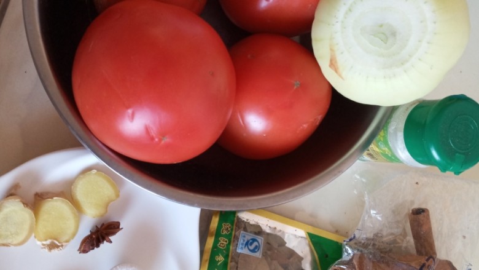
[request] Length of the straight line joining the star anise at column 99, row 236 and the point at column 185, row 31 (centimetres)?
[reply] 15.3
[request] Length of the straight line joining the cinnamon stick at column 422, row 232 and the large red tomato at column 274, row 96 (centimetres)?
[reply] 16.4
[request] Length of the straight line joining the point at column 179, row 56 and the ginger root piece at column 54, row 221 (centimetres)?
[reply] 14.8
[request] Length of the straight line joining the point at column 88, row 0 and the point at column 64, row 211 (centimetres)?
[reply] 13.4
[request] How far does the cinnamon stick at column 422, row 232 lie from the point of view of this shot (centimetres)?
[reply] 41.6
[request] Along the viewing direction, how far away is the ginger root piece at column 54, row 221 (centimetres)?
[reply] 36.9
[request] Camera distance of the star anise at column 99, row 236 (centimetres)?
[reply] 37.6
